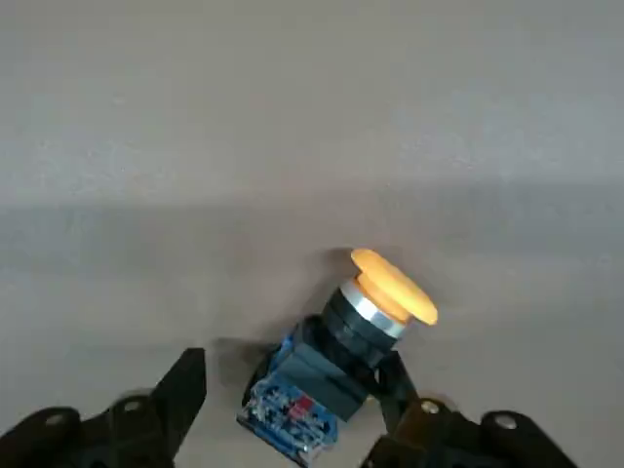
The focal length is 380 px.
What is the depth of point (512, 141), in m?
0.138
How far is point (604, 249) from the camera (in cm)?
14.2
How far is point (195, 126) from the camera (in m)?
0.137
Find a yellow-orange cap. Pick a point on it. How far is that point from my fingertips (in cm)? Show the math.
Where the fingertips would meet: at (293, 362), depth ≈ 15.6 cm
Yellow-orange cap: at (382, 282), depth ≈ 12.0 cm
Forward = object depth - fingertip depth = 12.0 - 15.6 = -3.6 cm
Right of the fingertips ≈ 3.0 cm
Down from the fingertips ≈ -3.7 cm
Distance = √(forward² + right² + down²) = √((-3.6)² + 3.0² + (-3.7)²) = 6.0 cm
